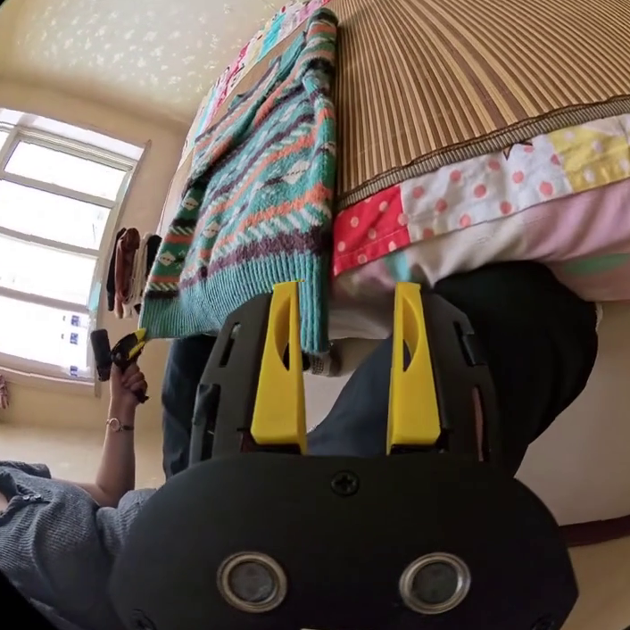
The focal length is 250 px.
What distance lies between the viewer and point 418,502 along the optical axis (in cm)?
4.2

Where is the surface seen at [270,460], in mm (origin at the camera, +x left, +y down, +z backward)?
(11, 34, -53)

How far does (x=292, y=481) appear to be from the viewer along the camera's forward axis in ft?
0.161

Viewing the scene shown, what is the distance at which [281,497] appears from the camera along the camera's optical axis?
4.6 centimetres

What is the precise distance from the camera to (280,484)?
0.049m

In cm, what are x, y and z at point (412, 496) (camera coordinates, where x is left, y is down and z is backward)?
(-1.9, 3.9, -4.3)

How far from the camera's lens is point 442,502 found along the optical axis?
0.041 metres

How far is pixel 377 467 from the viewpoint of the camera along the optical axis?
5.0 centimetres

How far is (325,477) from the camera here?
49mm

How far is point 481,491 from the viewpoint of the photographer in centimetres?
4.1

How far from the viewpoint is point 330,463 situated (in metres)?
0.052
